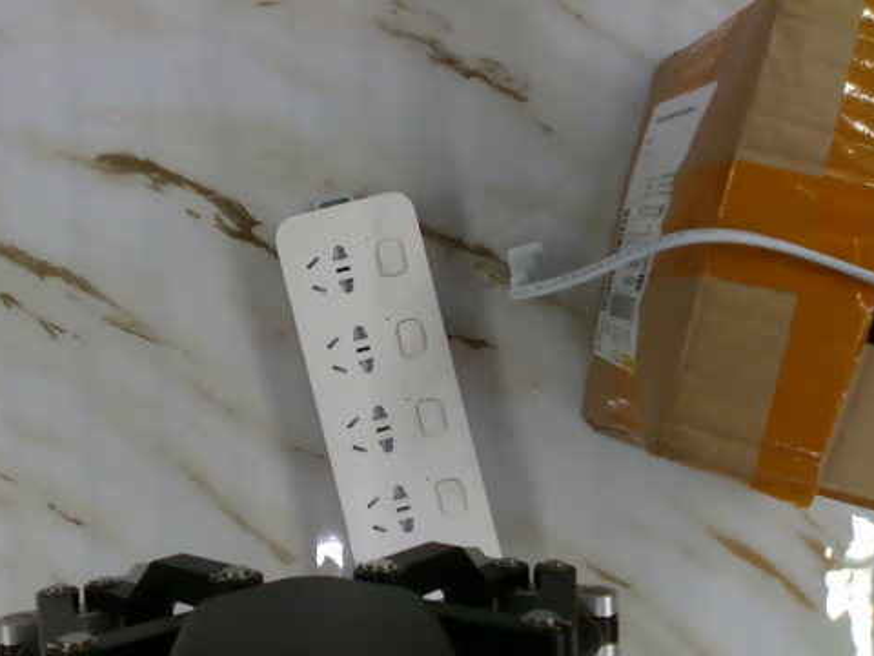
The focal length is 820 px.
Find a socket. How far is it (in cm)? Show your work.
Location: (372, 334)
Endpoints: (317, 404), (453, 370)
Apparent size = √((453 − 317)² + (404 − 370)²) = 140 px
True size ≈ 7.3 cm
Distance = focal length × true size / apparent size = 820 × 7.3 / 140 = 42.8 cm
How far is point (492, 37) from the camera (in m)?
0.453
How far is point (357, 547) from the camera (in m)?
0.429
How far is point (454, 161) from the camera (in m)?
0.454
